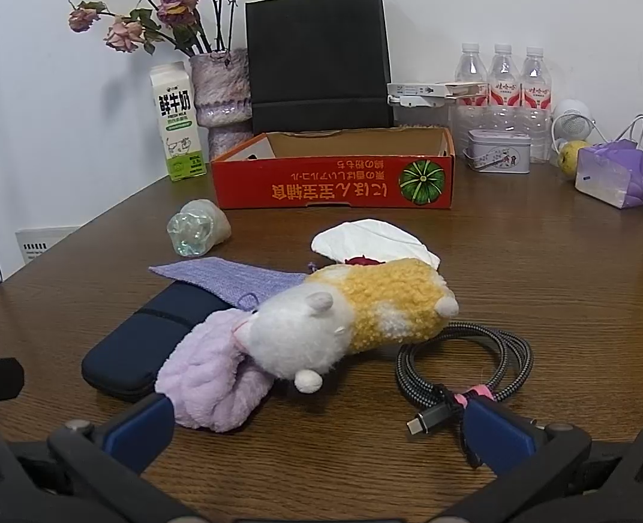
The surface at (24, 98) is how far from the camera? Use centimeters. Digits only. 104.5
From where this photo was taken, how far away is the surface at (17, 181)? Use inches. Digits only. 46.6
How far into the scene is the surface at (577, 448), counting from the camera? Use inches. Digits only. 2.8
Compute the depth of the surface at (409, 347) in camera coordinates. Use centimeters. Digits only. 28.6
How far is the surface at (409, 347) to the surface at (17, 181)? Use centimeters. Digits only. 141.1
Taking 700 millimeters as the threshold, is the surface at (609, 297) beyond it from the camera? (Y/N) N
